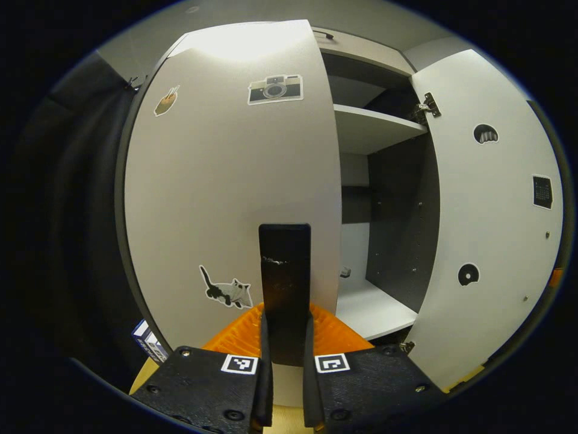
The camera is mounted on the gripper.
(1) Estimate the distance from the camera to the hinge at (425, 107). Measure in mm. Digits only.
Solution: 241
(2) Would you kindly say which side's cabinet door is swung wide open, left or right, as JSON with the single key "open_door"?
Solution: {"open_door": "right"}
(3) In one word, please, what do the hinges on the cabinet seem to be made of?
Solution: Metal
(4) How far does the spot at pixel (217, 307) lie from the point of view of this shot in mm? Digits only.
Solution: 178
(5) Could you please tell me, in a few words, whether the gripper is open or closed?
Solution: Closed or nearly closed
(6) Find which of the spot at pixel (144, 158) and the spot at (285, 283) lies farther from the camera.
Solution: spot at pixel (144, 158)
